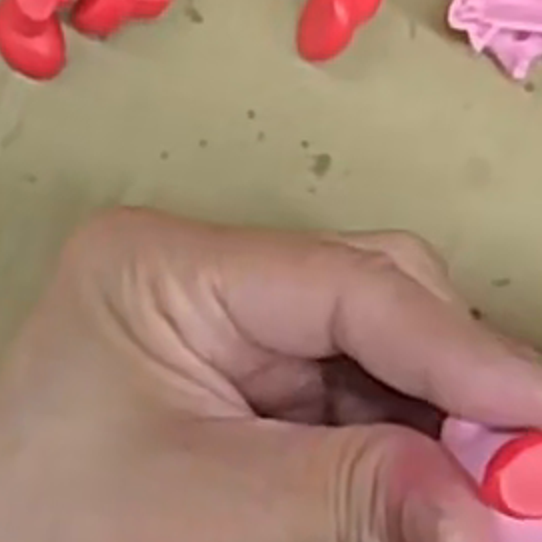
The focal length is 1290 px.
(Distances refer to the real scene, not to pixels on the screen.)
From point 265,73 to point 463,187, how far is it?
5.1 centimetres

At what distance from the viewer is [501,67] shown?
28.5 centimetres

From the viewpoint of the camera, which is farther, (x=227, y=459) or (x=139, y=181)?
(x=139, y=181)

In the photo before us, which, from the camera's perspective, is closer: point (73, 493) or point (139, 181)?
point (73, 493)

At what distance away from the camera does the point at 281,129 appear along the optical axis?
11.00 inches

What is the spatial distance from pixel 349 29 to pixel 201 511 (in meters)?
0.11

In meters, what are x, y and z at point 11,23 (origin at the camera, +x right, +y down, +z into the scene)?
(-0.053, -0.050, 0.265)

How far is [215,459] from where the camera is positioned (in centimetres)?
21.0

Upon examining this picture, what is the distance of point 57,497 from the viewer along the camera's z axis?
209 millimetres

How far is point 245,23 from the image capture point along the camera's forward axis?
0.28 m

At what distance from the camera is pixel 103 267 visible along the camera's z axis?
8.71 inches

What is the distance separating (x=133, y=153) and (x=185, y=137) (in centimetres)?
1.2

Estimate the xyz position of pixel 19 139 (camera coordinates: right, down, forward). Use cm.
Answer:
(-5.3, -2.7, 27.0)

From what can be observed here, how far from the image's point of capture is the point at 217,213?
0.28 metres

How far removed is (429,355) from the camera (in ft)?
0.66

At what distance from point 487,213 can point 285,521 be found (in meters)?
0.11

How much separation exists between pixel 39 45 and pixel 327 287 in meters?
0.09

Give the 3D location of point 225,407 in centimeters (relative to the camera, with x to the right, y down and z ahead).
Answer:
(-0.8, 2.3, 21.9)

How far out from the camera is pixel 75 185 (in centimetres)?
27.2

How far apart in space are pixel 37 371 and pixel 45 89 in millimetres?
77

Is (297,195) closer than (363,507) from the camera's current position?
No
